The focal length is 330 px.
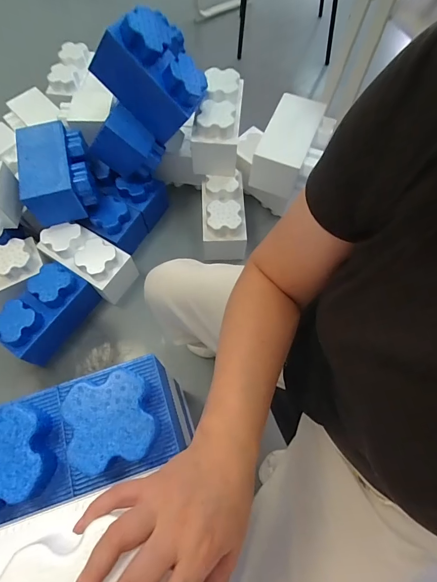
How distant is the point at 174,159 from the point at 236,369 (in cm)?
102.8

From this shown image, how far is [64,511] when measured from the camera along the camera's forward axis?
282 millimetres

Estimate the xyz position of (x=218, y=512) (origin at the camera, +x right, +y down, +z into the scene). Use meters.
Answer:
(0.000, 0.164, 0.250)

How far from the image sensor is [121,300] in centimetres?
116.9

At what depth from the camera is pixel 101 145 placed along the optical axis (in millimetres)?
985

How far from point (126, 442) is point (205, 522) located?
0.702 ft

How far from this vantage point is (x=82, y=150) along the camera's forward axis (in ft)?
3.340

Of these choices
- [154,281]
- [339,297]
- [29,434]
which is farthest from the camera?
[154,281]

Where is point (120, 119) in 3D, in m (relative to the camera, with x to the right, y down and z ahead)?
(-0.299, -0.525, 0.966)

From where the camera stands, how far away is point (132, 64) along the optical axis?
0.863 m

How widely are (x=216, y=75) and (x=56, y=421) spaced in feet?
3.486

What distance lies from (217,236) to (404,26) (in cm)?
80.5

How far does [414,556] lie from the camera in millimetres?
460

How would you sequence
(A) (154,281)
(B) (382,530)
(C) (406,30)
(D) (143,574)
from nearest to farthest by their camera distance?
(D) (143,574)
(B) (382,530)
(A) (154,281)
(C) (406,30)

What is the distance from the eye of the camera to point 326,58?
1656 mm

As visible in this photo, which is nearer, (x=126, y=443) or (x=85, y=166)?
(x=126, y=443)

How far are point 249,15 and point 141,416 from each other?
2.005m

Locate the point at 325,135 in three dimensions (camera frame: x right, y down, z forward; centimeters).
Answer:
(33.6, -49.3, 103.6)

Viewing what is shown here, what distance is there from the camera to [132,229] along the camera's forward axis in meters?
1.170

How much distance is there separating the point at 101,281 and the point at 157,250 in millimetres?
310

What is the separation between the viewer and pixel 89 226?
1086mm

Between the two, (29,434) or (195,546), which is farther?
(29,434)

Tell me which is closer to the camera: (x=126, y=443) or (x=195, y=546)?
(x=195, y=546)
